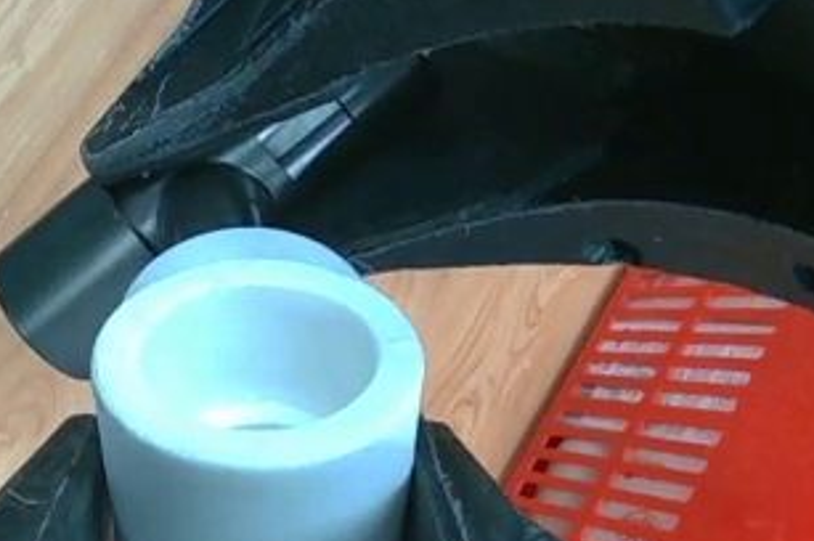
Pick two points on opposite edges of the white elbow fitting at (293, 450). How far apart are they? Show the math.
Physical span ≈ 3.1 cm
Edges: (102, 433), (411, 461)
Apparent span = sqrt((411 - 102)^2 + (461 - 433)^2) = 310 px
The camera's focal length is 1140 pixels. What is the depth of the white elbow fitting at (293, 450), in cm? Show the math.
Distance from the camera = focal length * physical span / apparent span = 1140 * 3.1 / 310 = 11.4 cm
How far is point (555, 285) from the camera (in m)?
0.59
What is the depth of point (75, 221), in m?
0.20
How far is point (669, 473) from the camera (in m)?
0.50
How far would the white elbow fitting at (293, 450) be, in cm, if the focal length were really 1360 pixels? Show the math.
Distance from the camera = focal length * physical span / apparent span = 1360 * 3.1 / 310 = 13.6 cm
